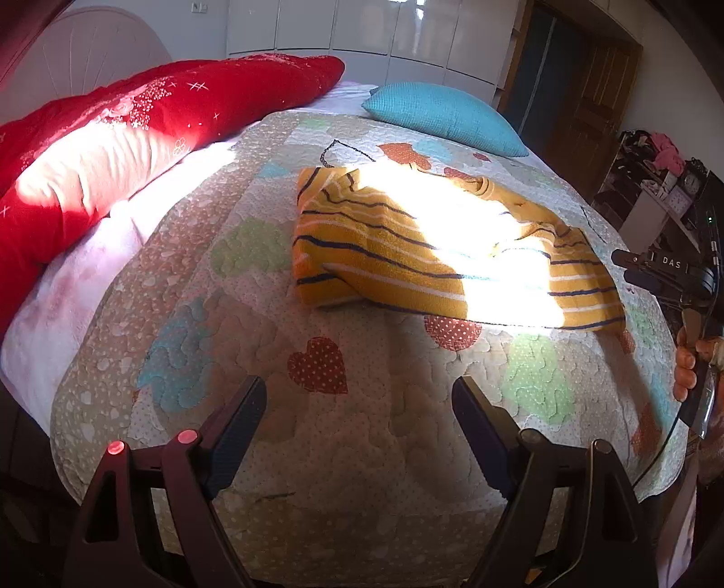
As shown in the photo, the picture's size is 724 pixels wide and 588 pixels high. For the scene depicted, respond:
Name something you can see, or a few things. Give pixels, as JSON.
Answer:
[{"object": "red duvet", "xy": [136, 131]}]

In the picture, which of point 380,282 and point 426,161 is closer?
point 380,282

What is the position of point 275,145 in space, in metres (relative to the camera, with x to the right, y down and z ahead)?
(-0.149, -0.281, 0.423)

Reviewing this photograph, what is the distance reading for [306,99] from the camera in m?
0.665

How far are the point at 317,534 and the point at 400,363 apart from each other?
5.15 inches

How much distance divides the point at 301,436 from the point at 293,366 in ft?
0.162

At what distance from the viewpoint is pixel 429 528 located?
12.8 centimetres

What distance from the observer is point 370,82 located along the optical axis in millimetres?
1558

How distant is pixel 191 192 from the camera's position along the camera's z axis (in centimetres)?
31.0

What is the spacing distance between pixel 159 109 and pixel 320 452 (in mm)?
499

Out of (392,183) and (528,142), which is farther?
(528,142)

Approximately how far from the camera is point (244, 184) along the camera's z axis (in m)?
0.326

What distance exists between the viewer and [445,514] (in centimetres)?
13.4

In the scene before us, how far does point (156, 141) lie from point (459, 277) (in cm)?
45.7

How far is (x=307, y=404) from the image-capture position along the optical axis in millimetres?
165

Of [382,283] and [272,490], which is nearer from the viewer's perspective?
[272,490]

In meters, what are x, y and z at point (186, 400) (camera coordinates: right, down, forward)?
(-0.112, 0.063, 0.148)

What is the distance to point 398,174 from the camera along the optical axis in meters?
0.378
